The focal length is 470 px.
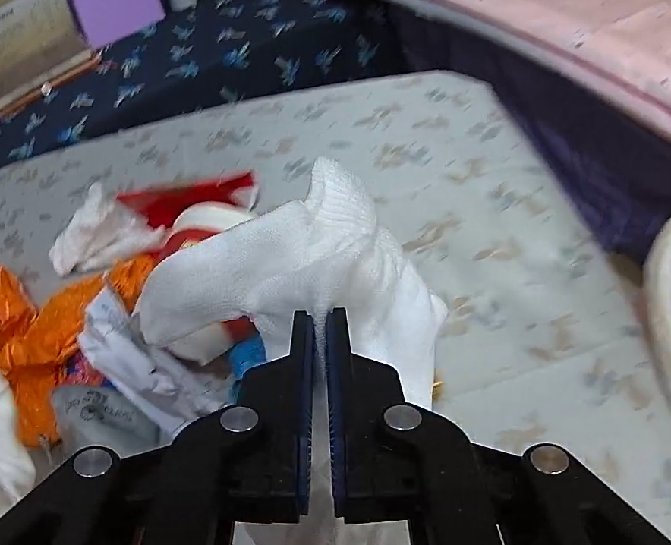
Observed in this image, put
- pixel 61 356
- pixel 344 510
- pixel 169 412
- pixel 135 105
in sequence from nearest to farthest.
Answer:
1. pixel 344 510
2. pixel 169 412
3. pixel 61 356
4. pixel 135 105

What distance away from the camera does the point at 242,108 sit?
0.450m

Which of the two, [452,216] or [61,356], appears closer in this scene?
[61,356]

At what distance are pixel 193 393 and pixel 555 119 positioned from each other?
0.627 meters

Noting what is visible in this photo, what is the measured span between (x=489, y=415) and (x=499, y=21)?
1.413ft

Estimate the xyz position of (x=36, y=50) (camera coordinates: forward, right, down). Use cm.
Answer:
(68.9, -57.5, -40.5)

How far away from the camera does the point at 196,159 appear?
15.81 inches

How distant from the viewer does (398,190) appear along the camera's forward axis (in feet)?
1.123

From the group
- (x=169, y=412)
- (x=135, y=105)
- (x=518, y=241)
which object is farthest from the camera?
(x=135, y=105)

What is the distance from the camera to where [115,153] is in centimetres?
43.4

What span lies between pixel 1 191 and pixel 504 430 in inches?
21.31

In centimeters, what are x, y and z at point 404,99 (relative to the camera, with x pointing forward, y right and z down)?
(42.5, 6.8, -16.4)

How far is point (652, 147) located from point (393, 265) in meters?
0.524

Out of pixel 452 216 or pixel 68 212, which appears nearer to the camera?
pixel 452 216

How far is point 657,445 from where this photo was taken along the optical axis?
192 millimetres

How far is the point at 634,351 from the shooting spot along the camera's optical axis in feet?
0.749

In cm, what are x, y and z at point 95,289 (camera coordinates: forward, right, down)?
(28.1, -15.7, 1.5)

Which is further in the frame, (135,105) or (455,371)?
(135,105)

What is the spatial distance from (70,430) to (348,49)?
710 mm

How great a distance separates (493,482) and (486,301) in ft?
0.690

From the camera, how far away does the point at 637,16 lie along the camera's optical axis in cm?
44.8

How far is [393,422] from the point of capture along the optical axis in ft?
0.257

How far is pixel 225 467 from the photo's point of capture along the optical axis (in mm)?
70
